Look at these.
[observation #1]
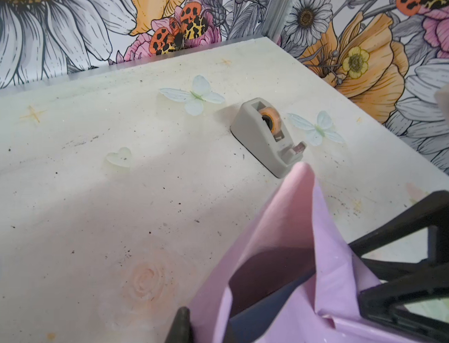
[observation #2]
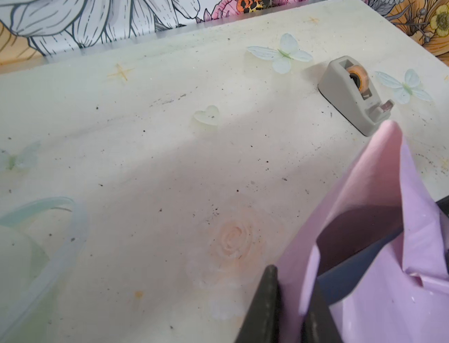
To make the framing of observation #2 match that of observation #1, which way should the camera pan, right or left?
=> right
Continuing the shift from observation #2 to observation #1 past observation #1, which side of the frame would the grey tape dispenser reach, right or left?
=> left
